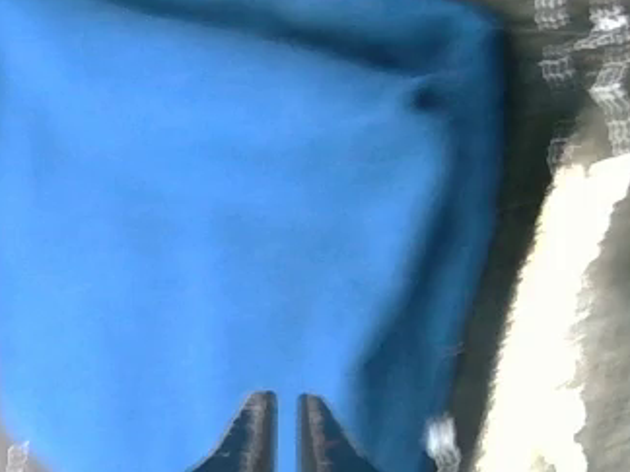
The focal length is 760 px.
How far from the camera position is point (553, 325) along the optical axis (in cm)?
19.5

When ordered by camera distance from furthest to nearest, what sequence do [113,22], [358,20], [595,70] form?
[113,22] > [358,20] > [595,70]

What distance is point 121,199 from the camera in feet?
0.859

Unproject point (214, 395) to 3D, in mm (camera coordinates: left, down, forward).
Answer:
(33, 53, 246)

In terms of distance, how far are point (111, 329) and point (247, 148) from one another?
4.10 inches

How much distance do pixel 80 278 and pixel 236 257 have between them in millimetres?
87

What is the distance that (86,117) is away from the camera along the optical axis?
0.259 m

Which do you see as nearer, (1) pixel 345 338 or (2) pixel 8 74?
(1) pixel 345 338

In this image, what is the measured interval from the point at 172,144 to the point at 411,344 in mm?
94

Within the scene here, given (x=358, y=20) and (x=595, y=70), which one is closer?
(x=595, y=70)

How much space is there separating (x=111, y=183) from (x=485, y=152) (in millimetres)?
133

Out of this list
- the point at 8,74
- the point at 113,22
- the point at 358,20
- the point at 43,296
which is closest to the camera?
the point at 358,20

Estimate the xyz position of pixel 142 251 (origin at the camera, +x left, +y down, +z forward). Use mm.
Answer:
(59, 6, 260)

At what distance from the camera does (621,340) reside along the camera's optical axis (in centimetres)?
18.5

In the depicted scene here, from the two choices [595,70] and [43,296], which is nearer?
[595,70]

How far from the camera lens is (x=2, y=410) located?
1.145 ft

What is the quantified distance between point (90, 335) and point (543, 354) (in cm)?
17.2

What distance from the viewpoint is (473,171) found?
0.191 m

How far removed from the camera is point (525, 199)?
0.195 metres

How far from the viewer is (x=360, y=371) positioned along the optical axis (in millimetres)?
209

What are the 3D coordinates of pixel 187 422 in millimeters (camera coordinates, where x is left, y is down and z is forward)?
(44, 64, 258)

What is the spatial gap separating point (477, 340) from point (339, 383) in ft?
0.132

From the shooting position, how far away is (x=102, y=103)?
9.83 inches
